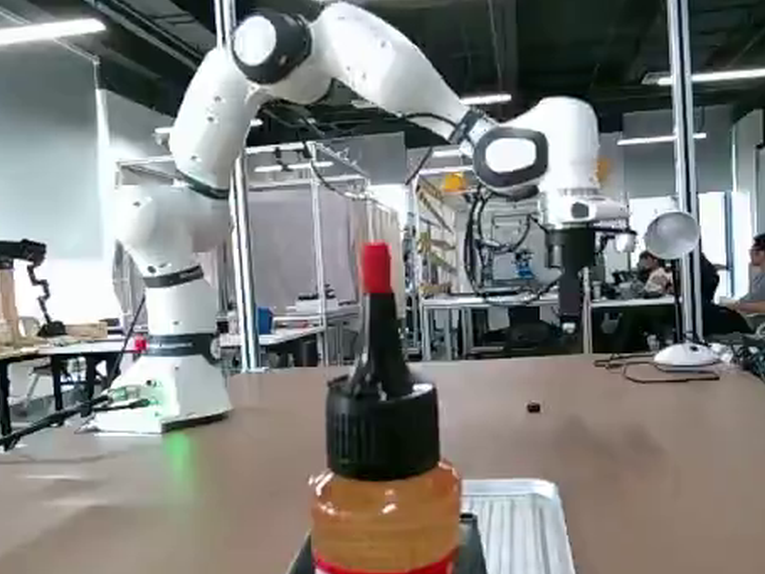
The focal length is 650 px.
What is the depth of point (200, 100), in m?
1.01
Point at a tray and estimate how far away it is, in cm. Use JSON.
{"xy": [520, 512], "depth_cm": 59.5}
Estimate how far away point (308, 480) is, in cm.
74.0
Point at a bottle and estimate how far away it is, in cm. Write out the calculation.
Location: (385, 497)
Edges: (310, 483), (459, 483)
Size in the image = 459 - 310 = 149 px
Actual size ≈ 2.8 cm
Depth = focal length * actual size / size in the image = 650 * 2.8 / 149 = 12.2 cm
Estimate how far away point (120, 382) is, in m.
1.06
